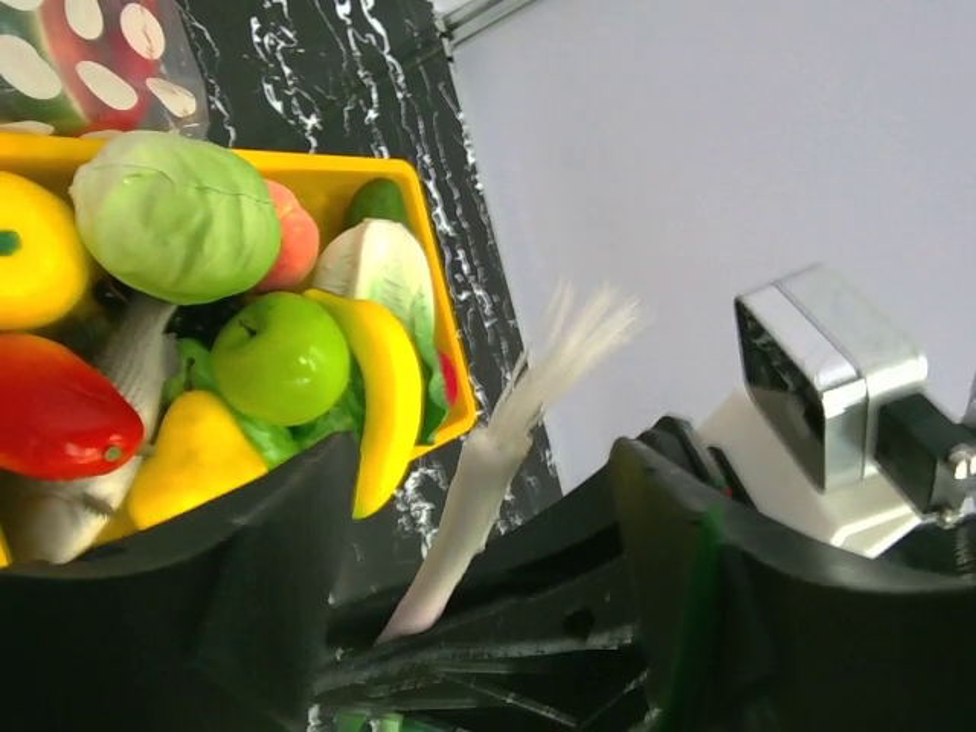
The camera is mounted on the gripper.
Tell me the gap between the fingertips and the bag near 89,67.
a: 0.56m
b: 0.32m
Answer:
b
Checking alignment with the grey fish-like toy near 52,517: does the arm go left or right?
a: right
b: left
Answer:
b
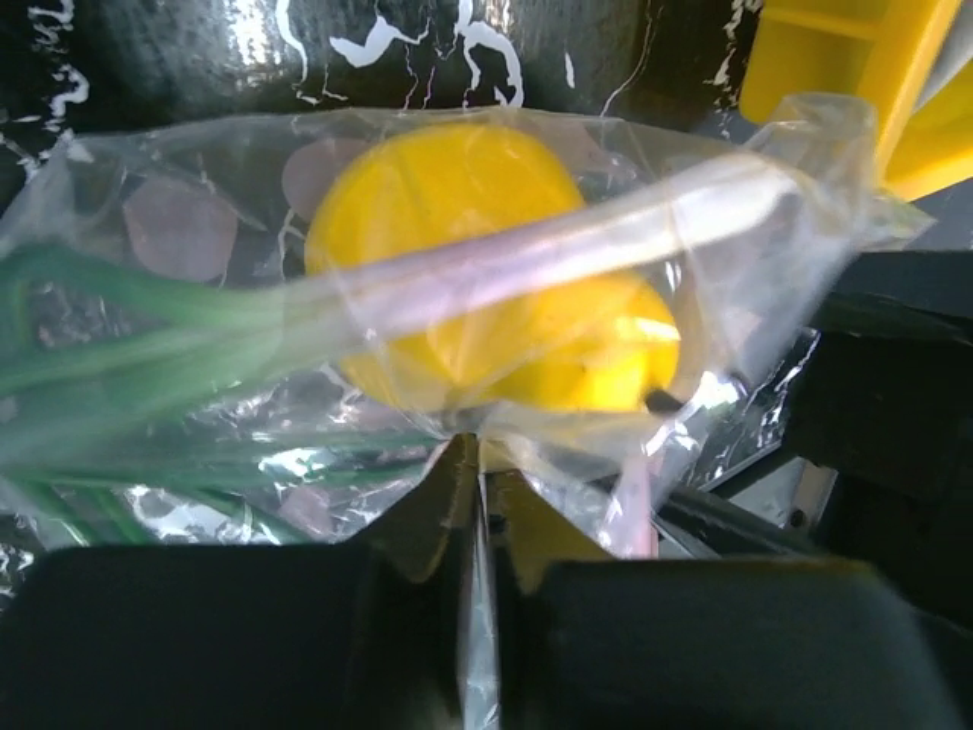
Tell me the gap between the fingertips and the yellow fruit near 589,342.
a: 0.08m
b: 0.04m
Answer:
b
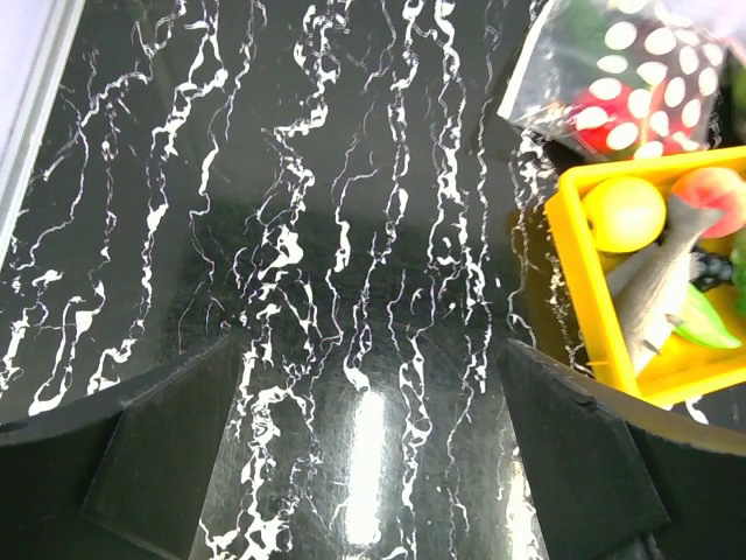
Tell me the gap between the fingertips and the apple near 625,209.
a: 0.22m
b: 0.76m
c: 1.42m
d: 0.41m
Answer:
d
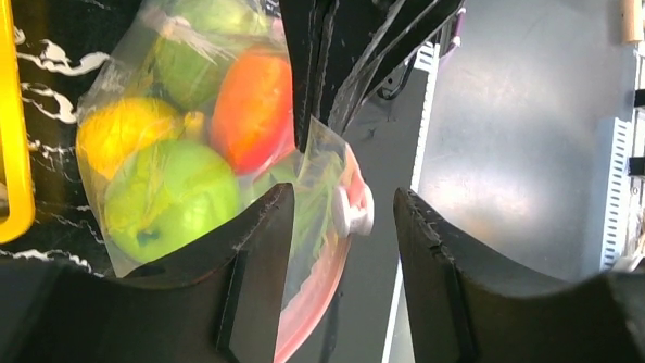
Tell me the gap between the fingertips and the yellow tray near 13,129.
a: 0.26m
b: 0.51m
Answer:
a
